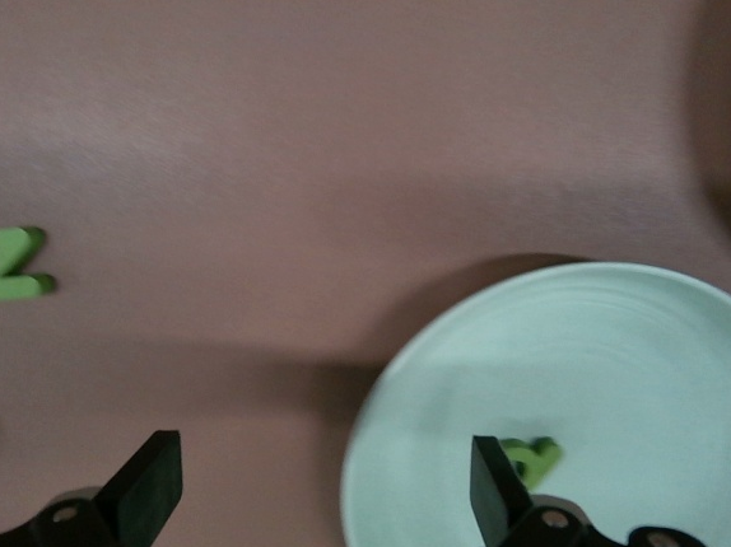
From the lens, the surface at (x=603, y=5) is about 19 cm away.
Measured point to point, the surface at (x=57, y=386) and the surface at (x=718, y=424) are 29 cm apart.
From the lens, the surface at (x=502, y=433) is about 22 cm away.
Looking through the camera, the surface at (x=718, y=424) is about 22 cm away.
